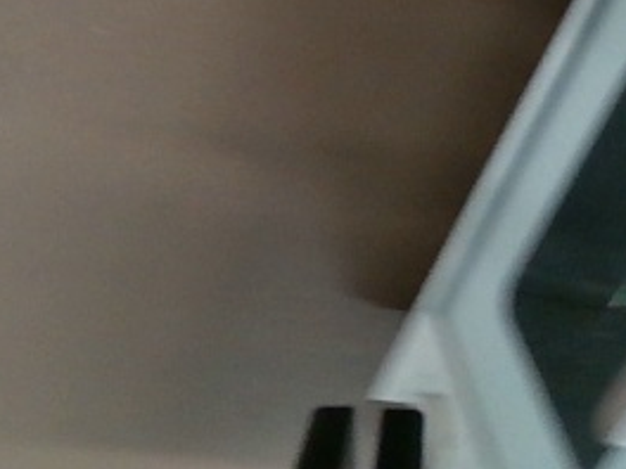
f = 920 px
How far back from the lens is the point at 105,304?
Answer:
15.7 inches
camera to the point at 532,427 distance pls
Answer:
11.5 inches
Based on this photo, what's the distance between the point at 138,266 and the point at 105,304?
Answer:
0.9 inches
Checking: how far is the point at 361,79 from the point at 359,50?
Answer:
0.5 inches
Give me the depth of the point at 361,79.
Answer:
13.8 inches
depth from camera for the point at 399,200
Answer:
15.3 inches
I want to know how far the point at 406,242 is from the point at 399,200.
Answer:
0.9 inches
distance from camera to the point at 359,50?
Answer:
13.5 inches
